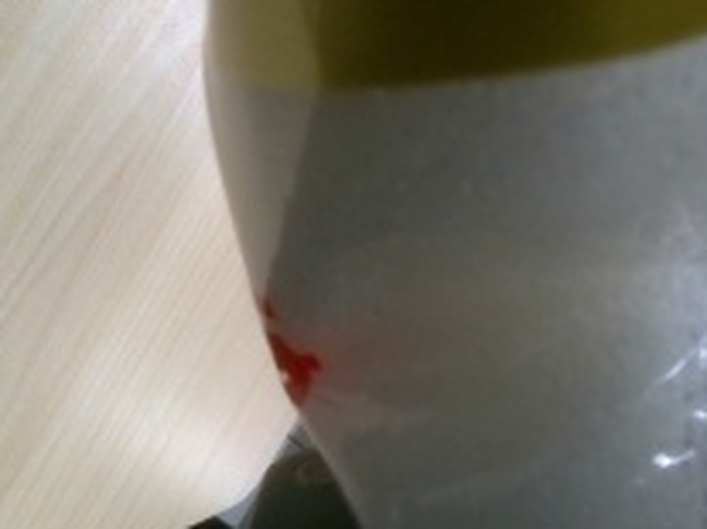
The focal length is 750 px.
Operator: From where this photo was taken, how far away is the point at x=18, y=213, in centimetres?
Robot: 26.5
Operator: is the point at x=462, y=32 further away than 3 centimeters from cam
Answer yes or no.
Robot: Yes.
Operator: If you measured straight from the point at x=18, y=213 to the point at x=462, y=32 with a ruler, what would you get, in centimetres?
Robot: 23.1
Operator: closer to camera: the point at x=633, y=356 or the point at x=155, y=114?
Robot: point at x=633, y=356
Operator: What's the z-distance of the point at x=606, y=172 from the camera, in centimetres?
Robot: 6.2
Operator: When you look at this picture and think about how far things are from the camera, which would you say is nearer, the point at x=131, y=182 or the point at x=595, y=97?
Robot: point at x=595, y=97
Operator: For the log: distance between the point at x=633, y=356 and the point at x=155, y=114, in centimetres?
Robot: 25.6
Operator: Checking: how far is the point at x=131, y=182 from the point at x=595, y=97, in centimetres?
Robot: 26.2
